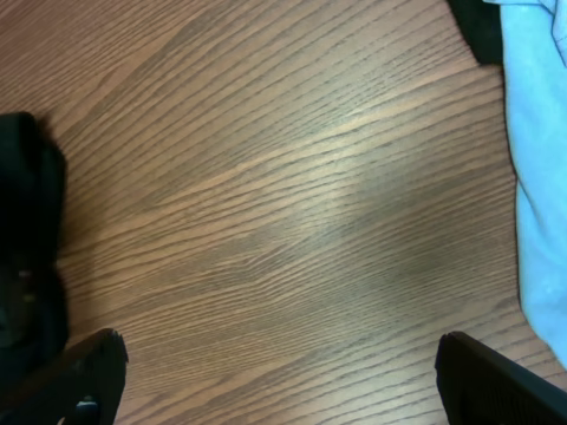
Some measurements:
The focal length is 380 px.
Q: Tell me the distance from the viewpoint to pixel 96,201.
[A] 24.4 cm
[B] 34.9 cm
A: [B]
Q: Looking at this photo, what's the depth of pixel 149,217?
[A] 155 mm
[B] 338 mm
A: [B]
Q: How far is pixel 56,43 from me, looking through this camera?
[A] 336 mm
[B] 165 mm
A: [A]
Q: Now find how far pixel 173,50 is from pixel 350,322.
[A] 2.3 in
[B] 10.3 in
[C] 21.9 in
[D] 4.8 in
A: [B]
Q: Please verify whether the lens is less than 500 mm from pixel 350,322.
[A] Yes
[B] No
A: [A]
